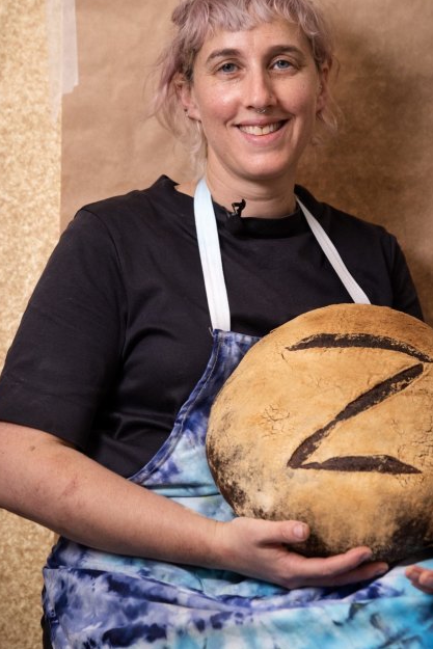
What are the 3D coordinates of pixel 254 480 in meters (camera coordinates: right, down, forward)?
(0.05, 0.19, 1.05)

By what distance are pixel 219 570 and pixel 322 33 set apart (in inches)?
37.5

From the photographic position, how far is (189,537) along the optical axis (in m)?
1.12

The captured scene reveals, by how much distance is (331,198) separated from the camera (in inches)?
76.9

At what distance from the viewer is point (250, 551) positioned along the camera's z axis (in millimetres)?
1048

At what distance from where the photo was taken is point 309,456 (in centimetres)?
102

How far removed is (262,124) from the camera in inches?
57.8

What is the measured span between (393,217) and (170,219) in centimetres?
66

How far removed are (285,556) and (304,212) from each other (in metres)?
0.76

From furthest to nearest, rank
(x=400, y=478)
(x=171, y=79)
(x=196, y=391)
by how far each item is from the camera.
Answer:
(x=171, y=79)
(x=196, y=391)
(x=400, y=478)

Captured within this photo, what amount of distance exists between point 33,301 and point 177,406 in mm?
268

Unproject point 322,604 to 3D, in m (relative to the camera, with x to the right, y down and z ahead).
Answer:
(0.12, 0.33, 1.02)

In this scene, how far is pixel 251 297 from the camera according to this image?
1438mm

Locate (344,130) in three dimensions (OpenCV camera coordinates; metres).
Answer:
(0.28, -0.43, 1.94)

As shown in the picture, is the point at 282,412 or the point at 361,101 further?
the point at 361,101

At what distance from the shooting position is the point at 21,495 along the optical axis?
1.19m

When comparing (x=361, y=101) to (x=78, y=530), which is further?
(x=361, y=101)

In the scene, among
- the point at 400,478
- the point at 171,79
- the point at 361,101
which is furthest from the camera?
the point at 361,101

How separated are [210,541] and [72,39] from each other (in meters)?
1.15

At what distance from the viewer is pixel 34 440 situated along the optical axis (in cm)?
121

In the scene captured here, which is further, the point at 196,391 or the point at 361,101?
the point at 361,101

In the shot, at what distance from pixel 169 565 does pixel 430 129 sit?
1.20 m

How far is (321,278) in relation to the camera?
5.04 feet
